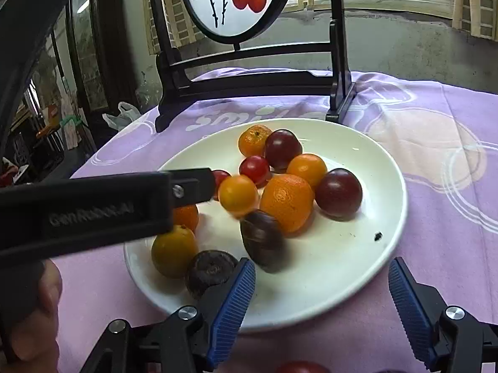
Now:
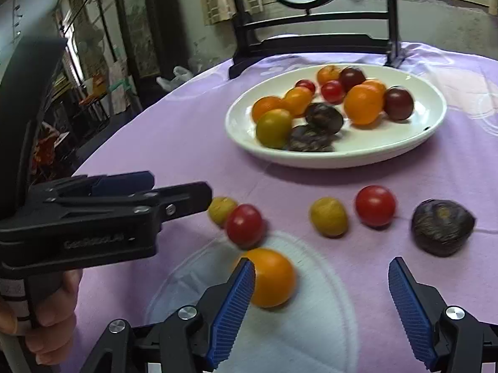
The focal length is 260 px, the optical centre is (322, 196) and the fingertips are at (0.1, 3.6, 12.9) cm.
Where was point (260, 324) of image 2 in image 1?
out of view
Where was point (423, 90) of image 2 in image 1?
[375, 164]
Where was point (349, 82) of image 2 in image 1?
[277, 155]
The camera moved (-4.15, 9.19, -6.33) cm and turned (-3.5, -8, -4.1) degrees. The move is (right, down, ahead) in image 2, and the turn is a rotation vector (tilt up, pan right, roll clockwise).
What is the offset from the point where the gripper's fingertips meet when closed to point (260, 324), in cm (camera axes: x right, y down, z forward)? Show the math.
In image 1: out of view, so can't triangulate
Estimated depth ≈ 14.5 cm
Right of the camera ≈ -3.9 cm
Down from the camera ≈ 8.1 cm
From the fingertips = (right, down, depth) - fingertips = (-3.9, 8.1, 14.5) - (0.1, 3.6, 12.9) = (-4.0, 4.5, 1.6) cm
Is that point where the fingertips would close? no
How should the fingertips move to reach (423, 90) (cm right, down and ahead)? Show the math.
In image 1: (375, 164)
Lens distortion: too large to triangulate
Estimated depth ≈ 29.4 cm
Right of the camera ≈ 12.8 cm
Down from the camera ≈ -13.5 cm
From the fingertips = (right, down, depth) - fingertips = (12.8, -13.5, 29.4) - (0.1, 3.6, 12.9) = (12.7, -17.1, 16.5) cm
Is that point where the fingertips would close? no
